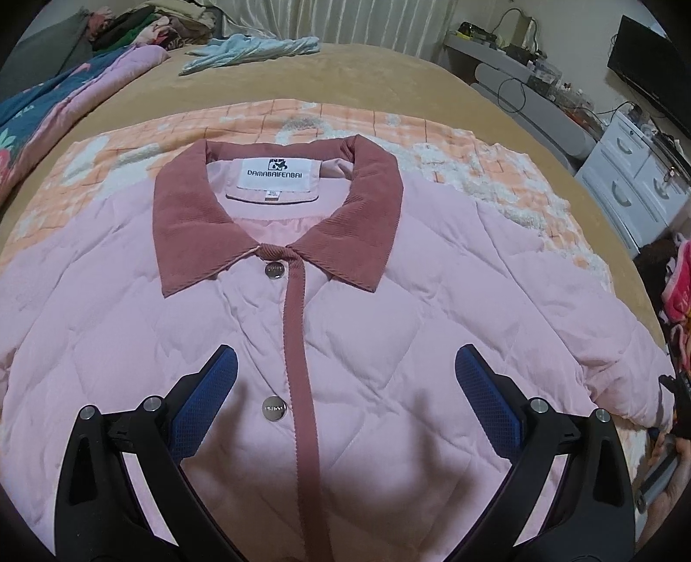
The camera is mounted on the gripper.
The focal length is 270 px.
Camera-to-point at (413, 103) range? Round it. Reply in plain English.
Close to 0.48m.
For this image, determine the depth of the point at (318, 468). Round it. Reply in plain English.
0.12m.
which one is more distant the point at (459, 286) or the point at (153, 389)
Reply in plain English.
I'd go with the point at (459, 286).
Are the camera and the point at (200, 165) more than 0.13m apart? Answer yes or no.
yes
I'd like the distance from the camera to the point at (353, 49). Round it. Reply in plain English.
0.86m.
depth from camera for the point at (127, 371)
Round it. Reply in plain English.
Around 0.12m.
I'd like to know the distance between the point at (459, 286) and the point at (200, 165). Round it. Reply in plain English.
The distance is about 0.25m.
